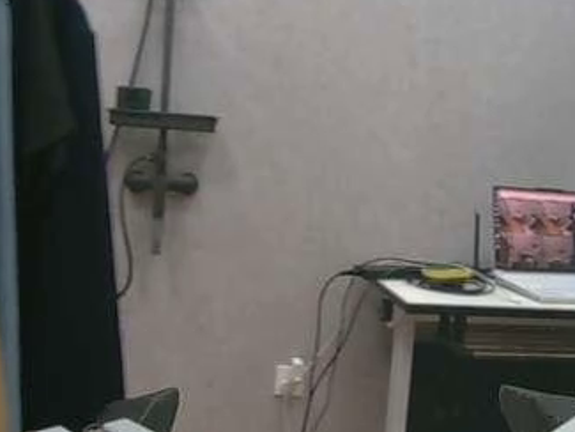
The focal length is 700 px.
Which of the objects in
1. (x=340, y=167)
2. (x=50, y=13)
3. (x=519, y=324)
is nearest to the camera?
(x=50, y=13)

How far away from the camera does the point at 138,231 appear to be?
1957 mm

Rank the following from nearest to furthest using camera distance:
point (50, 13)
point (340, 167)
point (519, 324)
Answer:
point (50, 13)
point (519, 324)
point (340, 167)

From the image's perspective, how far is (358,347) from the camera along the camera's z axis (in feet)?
6.70

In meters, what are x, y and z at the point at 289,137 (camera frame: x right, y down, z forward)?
(0.006, -0.221, 1.987)

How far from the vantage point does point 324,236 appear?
202.3 centimetres

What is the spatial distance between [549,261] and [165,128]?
42.73 inches

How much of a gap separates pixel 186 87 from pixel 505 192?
0.91m

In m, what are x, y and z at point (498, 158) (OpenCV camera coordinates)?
(0.624, -0.170, 2.064)

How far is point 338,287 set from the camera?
79.95 inches

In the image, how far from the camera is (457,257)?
2.08m

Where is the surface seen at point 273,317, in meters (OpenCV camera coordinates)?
(-0.040, 0.296, 2.027)

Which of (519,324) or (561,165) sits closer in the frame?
(519,324)

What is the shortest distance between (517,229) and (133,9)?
3.899 ft

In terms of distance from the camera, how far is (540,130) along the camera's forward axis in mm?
2072

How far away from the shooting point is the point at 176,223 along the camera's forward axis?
1971 millimetres

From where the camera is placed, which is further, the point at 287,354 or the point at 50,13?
the point at 287,354

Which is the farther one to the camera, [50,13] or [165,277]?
[165,277]

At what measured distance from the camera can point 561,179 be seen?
209.3 centimetres

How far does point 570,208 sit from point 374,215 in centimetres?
54.5

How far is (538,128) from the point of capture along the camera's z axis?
2.07 metres

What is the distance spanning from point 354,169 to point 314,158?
0.401ft

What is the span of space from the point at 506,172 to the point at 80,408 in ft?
5.34
